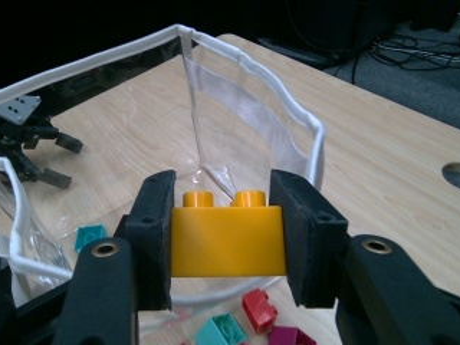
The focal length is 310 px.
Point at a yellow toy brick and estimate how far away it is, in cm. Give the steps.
Position in the image: (226, 239)
Edge pixels: (227, 208), (228, 277)
Size in the image = √((228 − 227)² + (277 − 208)²) = 69 px
Real size ≈ 1.9 cm
Distance = focal length × real size ÷ size in the image = 310 × 1.9 ÷ 69 = 8.5 cm
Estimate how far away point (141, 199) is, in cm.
8.5
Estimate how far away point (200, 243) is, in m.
0.09
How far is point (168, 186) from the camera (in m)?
0.09
